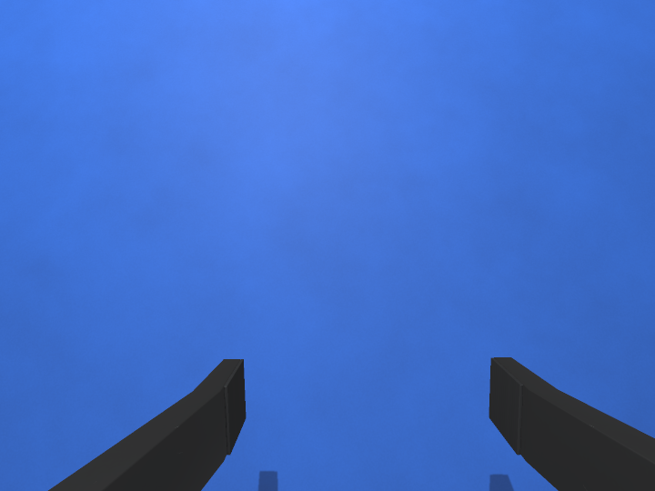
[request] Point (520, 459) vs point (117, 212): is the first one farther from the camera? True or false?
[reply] False.
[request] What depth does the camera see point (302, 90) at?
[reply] 19cm.
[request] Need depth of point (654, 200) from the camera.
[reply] 18cm.
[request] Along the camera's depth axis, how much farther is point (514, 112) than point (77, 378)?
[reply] 3cm.
